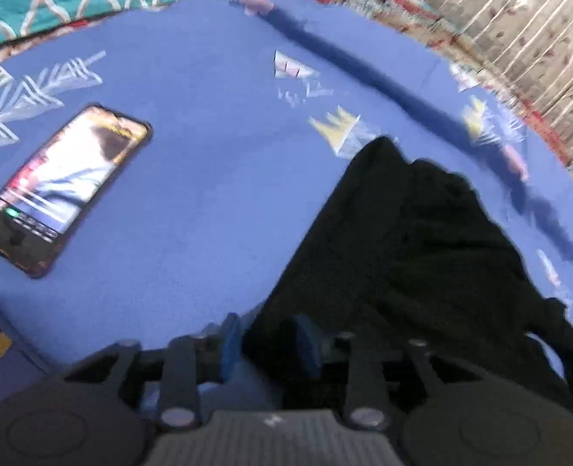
Prompt: Work out whether the bedsheet at [201, 217] or pixel [106, 92] is the more distant one.
Response: pixel [106, 92]

Prompt: Determine the additional camera distance of pixel [265, 152] over the phone at [63, 191]. Give it in millimetres. Just the number.
Response: 107

Prompt: Tell me the distance between the camera and pixel [445, 104]. Give it in millimetres. Just the number.
Response: 502

Prompt: Is pixel [230, 135] nearer than 200 millimetres to the camera or not? Write 1 for yes and 0 for no.
Response: 0

Prompt: distance from camera to pixel [177, 216] (millimetres)? Just the number.
Response: 218

Prompt: Measure how far the bedsheet at [201, 217] and the phone at [63, 191] are from each other. Give it in millimetres. Just the number.
Response: 105

Prompt: Which one is less deep in the scene, pixel [507, 196] or pixel [86, 295]?
Response: pixel [86, 295]

